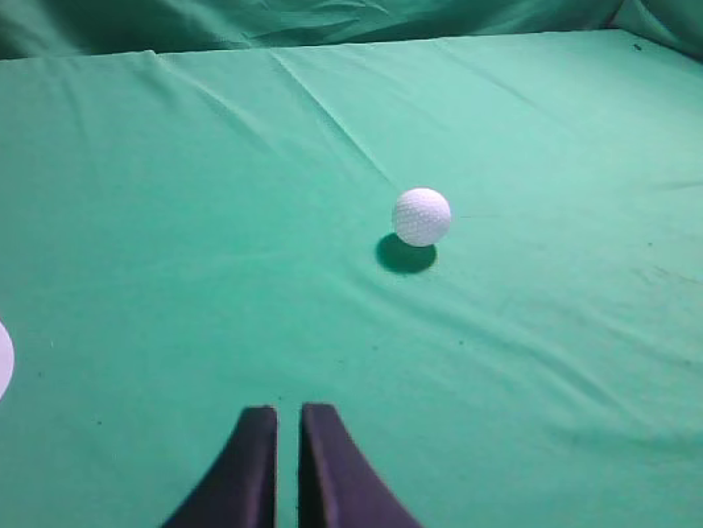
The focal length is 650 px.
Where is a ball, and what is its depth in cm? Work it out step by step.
Pixel: (422, 218)
Edges: (392, 217), (451, 217)
Span in the image = 451 − 392 = 59 px
True span ≈ 3.9 cm
Distance = focal length × true span ÷ span in the image = 650 × 3.9 ÷ 59 = 43.0 cm
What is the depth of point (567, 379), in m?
0.370
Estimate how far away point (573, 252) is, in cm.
46.8
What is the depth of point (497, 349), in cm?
38.3
